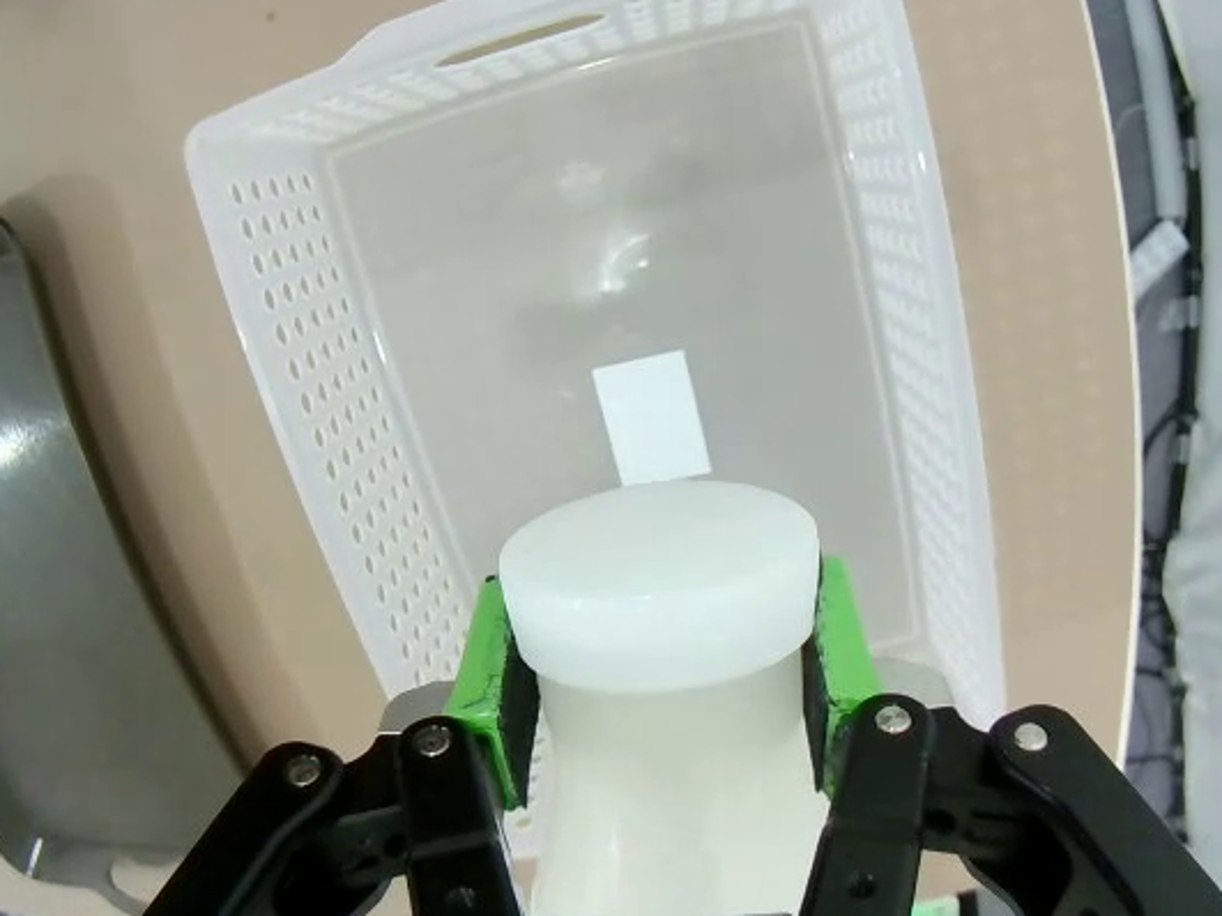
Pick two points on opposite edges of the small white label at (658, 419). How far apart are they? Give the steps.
Physical size ≈ 3.6 cm
Opposite edges: (609, 431), (699, 410)
Apparent size = √((699 − 609)² + (431 − 410)²) = 92 px
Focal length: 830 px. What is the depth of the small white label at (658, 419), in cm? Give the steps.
Distance from the camera = focal length × physical size / apparent size = 830 × 3.6 / 92 = 32.5 cm
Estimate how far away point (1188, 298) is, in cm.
107.4
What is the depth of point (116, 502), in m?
0.334
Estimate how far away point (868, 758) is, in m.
0.098
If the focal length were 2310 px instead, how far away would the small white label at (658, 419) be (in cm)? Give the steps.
Distance from the camera = focal length × physical size / apparent size = 2310 × 3.6 / 92 = 90.4 cm
